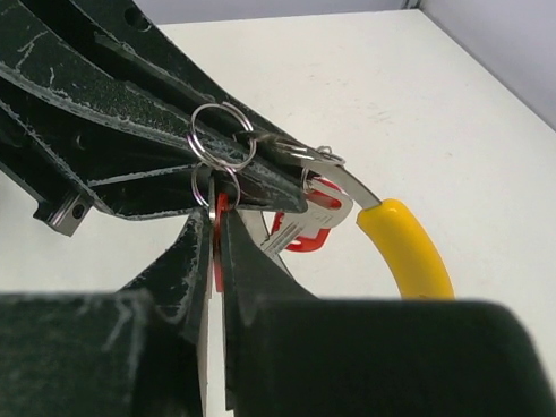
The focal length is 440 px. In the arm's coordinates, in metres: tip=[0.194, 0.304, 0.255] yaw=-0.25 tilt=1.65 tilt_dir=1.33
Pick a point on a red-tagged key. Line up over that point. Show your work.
Red-tagged key: pixel (220, 241)
Where the gripper would land: (217, 218)
Error right in the picture ≈ 0.000 m
Error up in the picture ≈ -0.025 m
Picture right, in the arm's axes = (cos(yaw), sin(yaw)) = (cos(-0.25), sin(-0.25)) = (0.969, -0.247)
Picture up, in the arm's axes = (-sin(yaw), cos(yaw)) = (0.247, 0.969)
Move = error right × picture right + error up × picture up = 0.000 × (0.969, -0.247) + (-0.025) × (0.247, 0.969) = (-0.006, -0.024) m
Target = tip + move = (0.194, 0.304) + (-0.006, -0.024) = (0.188, 0.280) m
Length of the move = √((-0.006)² + (-0.024)²) = 0.025 m
Lined up before the move (within 0.02 m)? 0.025 ≥ 0.02, so no
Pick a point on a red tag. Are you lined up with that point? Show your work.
Red tag: pixel (311, 243)
Where the gripper would land: (217, 218)
Error right in the picture ≈ 0.036 m
Error up in the picture ≈ 0.001 m
Picture right, in the arm's axes = (cos(yaw), sin(yaw)) = (cos(-0.25), sin(-0.25)) = (0.969, -0.247)
Picture up, in the arm's axes = (-sin(yaw), cos(yaw)) = (0.247, 0.969)
Move = error right × picture right + error up × picture up = 0.036 × (0.969, -0.247) + 0.001 × (0.247, 0.969) = (0.035, -0.008) m
Target = tip + move = (0.194, 0.304) + (0.035, -0.008) = (0.229, 0.296) m
Length of the move = √(0.035² + (-0.008)²) = 0.036 m
Lined up (within 0.02 m)? 0.036 ≥ 0.02, so no
